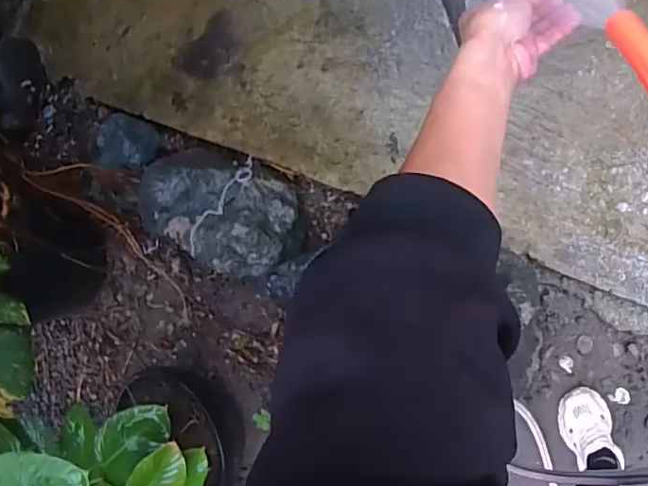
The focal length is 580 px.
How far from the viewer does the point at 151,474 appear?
93.7 centimetres

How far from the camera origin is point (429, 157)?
0.308m

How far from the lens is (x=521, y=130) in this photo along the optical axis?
110.4 centimetres

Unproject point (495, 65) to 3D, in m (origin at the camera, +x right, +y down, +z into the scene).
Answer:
(0.102, -0.113, 0.343)

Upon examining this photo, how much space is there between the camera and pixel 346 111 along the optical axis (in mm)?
1285

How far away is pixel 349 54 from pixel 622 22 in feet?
3.401

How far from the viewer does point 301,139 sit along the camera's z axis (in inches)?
52.64

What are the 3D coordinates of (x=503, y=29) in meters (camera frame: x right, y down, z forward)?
(0.108, -0.141, 0.350)

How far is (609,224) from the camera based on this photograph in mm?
1022

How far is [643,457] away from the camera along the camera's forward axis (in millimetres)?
1033

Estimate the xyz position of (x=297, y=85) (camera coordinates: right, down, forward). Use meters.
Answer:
(-0.078, -0.361, 1.342)

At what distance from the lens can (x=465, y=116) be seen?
324mm

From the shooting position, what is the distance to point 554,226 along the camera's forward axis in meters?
1.067
